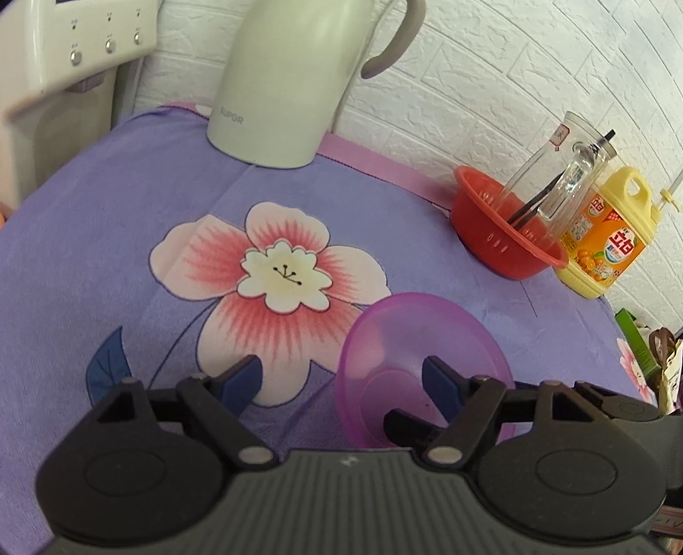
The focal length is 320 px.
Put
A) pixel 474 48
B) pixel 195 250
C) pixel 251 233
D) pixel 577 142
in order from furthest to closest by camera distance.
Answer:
1. pixel 474 48
2. pixel 577 142
3. pixel 251 233
4. pixel 195 250

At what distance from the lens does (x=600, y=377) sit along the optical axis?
0.30 metres

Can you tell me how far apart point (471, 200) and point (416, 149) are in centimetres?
14.3

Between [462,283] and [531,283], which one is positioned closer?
[462,283]

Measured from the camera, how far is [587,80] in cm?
31.2

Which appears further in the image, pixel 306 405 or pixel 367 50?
pixel 367 50

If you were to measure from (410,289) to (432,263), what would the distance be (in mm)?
59

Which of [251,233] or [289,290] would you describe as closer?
[289,290]

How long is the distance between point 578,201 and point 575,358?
0.19 m

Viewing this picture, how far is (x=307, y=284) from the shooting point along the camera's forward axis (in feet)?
0.70

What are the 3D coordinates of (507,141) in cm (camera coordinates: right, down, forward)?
(24.5, -20.4, 40.5)

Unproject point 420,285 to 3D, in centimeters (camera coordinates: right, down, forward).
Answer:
(6.6, 0.7, 26.8)

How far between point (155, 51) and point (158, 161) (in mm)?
243

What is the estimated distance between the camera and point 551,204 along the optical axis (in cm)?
32.2

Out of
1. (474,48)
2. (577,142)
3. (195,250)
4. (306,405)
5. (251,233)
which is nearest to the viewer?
(306,405)

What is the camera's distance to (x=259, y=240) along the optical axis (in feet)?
0.74

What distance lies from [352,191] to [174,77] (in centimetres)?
30.9

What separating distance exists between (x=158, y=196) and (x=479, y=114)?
1.342 feet

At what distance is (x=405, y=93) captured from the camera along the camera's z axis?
1.223 ft

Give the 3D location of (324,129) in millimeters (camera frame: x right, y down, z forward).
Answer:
(-19, -161, 326)

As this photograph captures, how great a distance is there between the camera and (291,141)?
0.977ft

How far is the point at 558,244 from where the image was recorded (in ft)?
1.21

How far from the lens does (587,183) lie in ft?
0.95
